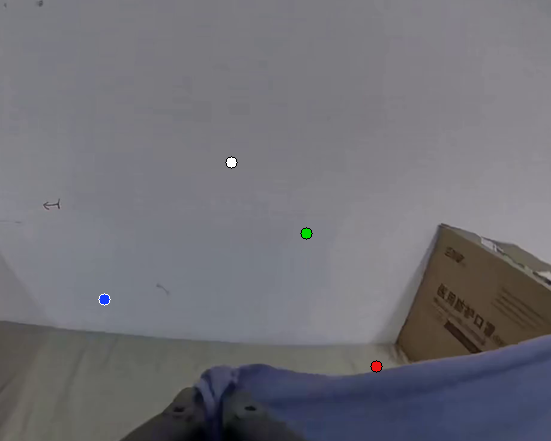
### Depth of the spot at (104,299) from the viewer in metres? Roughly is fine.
0.90 m

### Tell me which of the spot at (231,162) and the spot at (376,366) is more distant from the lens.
the spot at (376,366)

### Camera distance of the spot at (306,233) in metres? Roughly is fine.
1.03 m

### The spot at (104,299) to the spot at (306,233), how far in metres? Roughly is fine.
0.64 m

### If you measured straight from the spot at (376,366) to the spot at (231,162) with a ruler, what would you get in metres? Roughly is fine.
0.83 m

